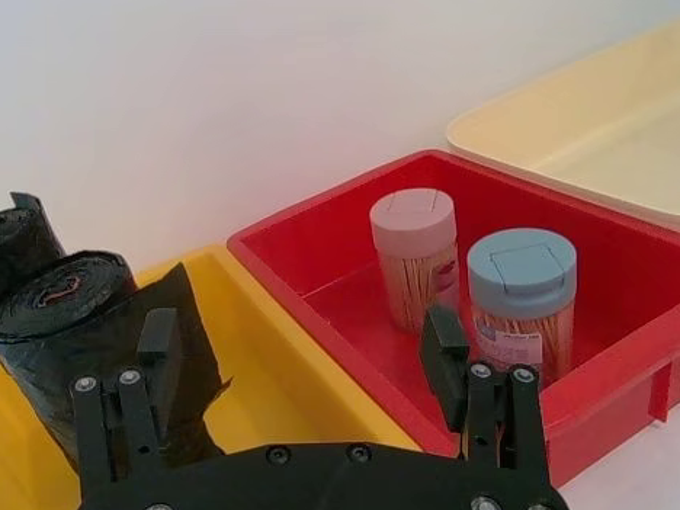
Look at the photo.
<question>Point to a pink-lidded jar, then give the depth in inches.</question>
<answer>[414, 256], 13.3 inches</answer>
